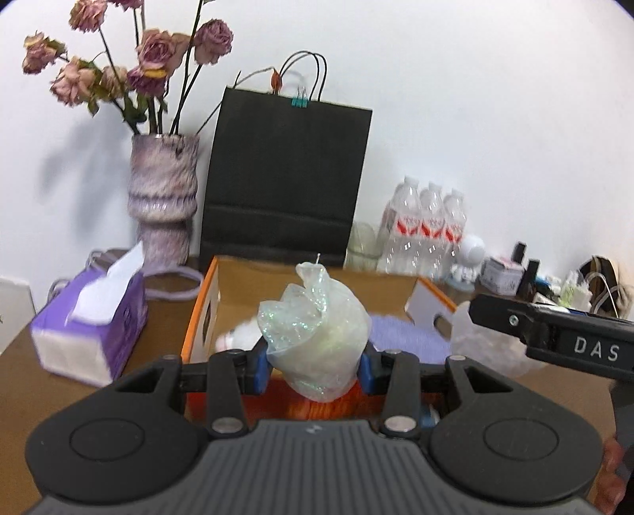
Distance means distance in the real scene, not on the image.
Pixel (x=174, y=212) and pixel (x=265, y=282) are 0.201 metres apart.
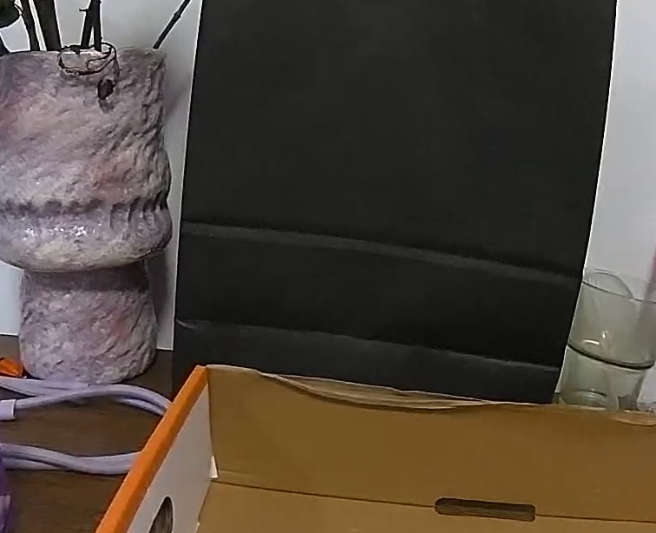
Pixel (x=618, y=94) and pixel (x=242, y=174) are 0.304 metres apart.
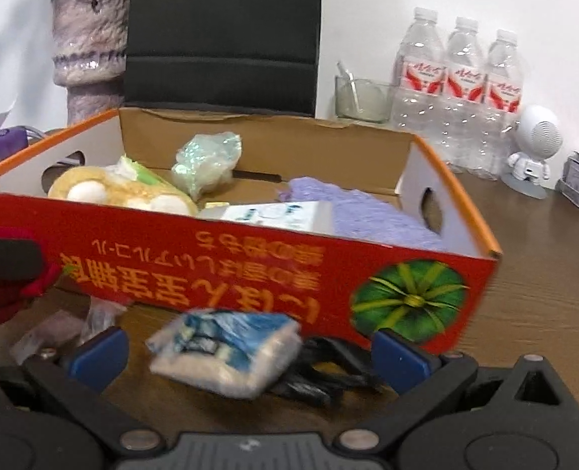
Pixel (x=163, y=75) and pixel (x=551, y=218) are 0.554 metres apart.
